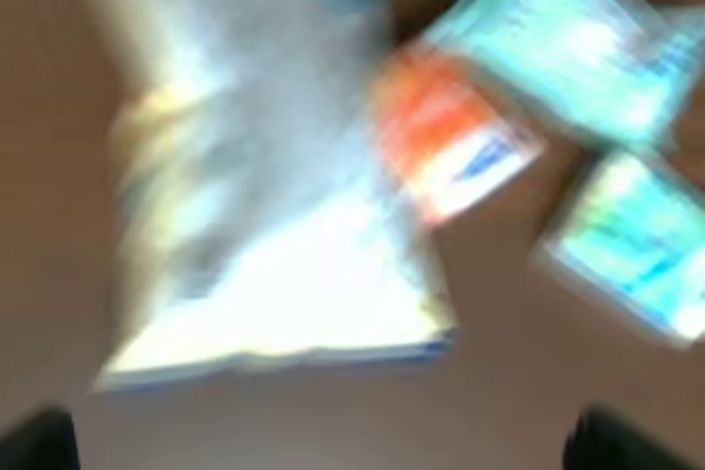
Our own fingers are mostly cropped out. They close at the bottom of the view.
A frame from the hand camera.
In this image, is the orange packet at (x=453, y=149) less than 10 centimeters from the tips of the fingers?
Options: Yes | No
No
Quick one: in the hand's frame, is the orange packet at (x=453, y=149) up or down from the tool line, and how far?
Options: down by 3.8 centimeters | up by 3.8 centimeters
down by 3.8 centimeters
